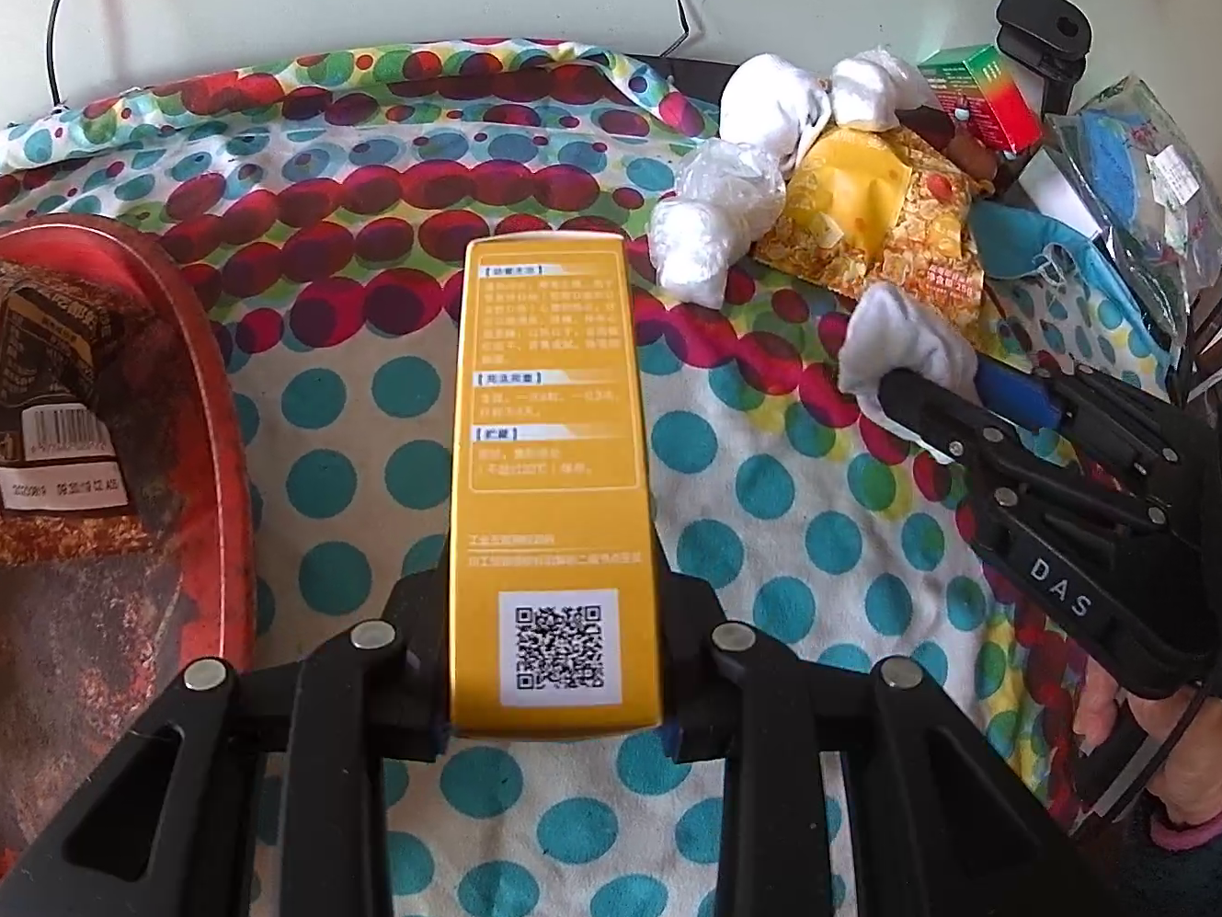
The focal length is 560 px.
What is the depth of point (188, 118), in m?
0.234
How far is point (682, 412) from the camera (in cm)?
20.5
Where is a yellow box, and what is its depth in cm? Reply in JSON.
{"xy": [553, 578], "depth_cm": 7.8}
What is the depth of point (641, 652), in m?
0.073
